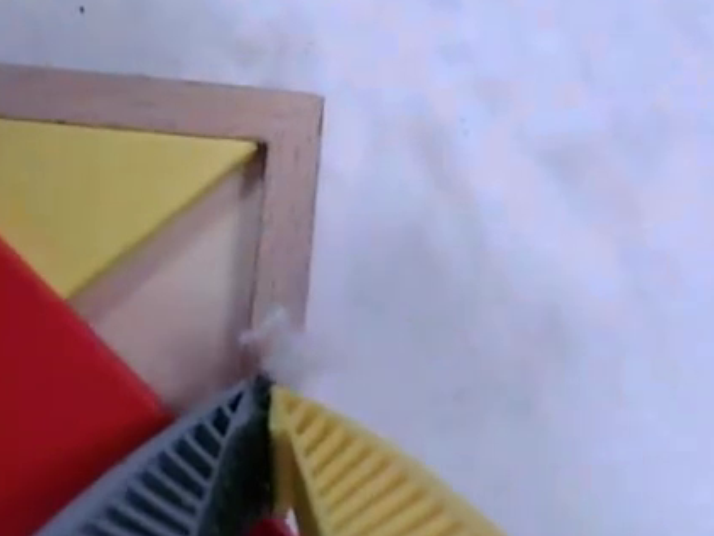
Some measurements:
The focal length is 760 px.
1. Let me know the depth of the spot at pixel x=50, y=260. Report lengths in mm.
around 123 millimetres
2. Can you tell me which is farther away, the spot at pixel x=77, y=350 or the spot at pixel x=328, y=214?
the spot at pixel x=328, y=214
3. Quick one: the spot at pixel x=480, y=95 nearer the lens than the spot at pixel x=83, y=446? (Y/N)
N
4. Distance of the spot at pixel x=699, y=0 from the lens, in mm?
around 147 millimetres
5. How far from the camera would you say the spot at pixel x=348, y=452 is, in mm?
around 101 millimetres
